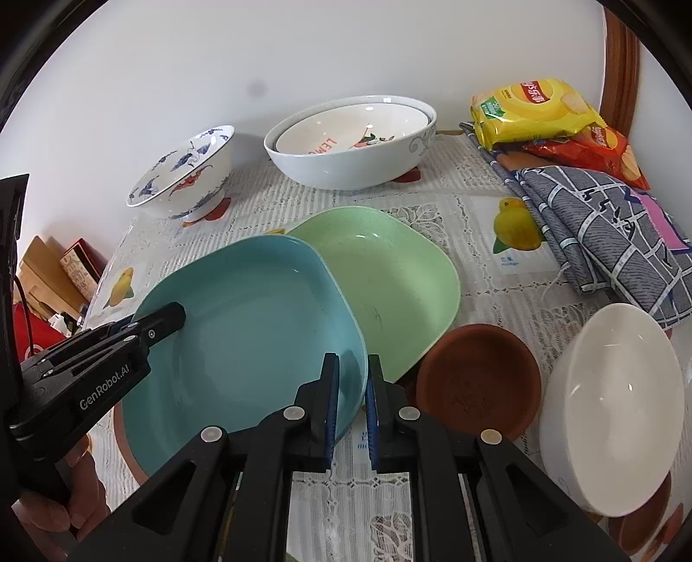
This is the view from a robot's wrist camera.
Query: Estimate the true distance between the surface at <133, 296> and the surface at <450, 432>.
Result: A string stretched from the surface at <133, 296> to the surface at <450, 432> would measure 362 millimeters.
Query: does the surface at <133, 296> sit closer to the lens than the surface at <455, 104> does
(yes/no)
Result: Yes
Query: Looking at this photo, what's the depth of the surface at <450, 432>?
Result: The distance from the camera to the surface at <450, 432> is 71 millimeters.
Query: Can you tell me whether the surface at <214, 249> or the surface at <384, 170> is closer to the camera?
Result: Checking the surface at <214, 249> against the surface at <384, 170>, the one with less depth is the surface at <384, 170>.
Query: Please compare the surface at <229, 360> and the surface at <265, 181> and say which is nearer to the camera.
Result: Comparing the surface at <229, 360> and the surface at <265, 181>, the smaller distance from the camera belongs to the surface at <229, 360>.
